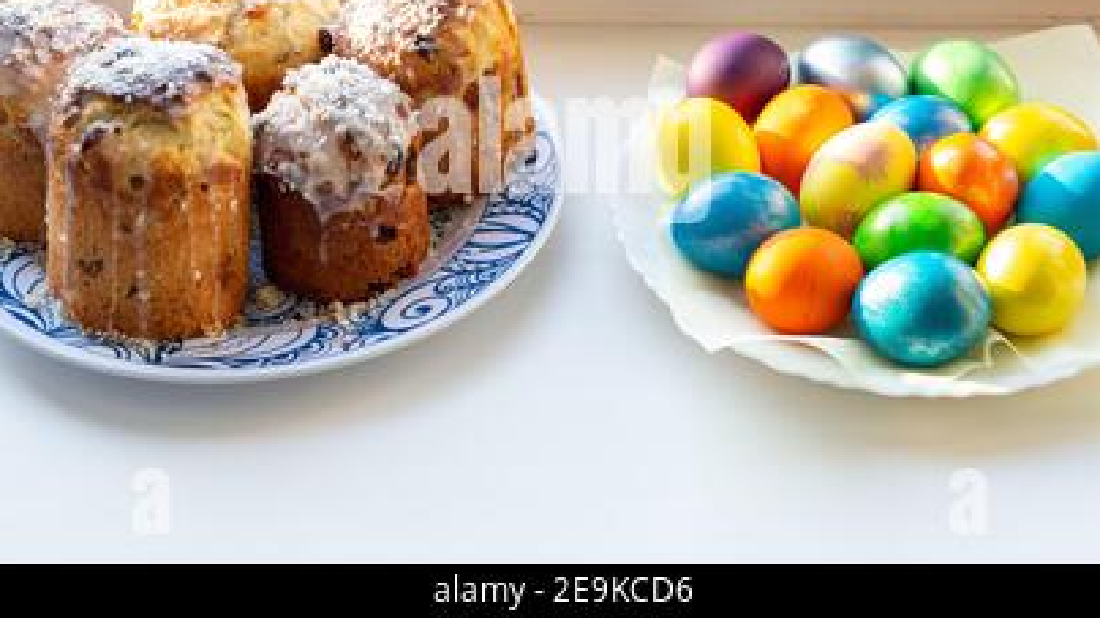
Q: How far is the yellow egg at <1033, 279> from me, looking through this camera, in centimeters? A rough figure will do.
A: About 94 centimeters.
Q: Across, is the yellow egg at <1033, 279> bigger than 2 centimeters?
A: Yes.
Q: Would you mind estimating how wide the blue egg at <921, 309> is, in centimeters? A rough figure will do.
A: About 4 centimeters.
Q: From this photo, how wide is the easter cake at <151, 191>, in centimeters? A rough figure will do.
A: About 8 centimeters.
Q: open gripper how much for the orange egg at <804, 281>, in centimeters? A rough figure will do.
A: About 4 centimeters.
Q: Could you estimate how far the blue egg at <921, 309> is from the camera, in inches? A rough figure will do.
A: About 36 inches.
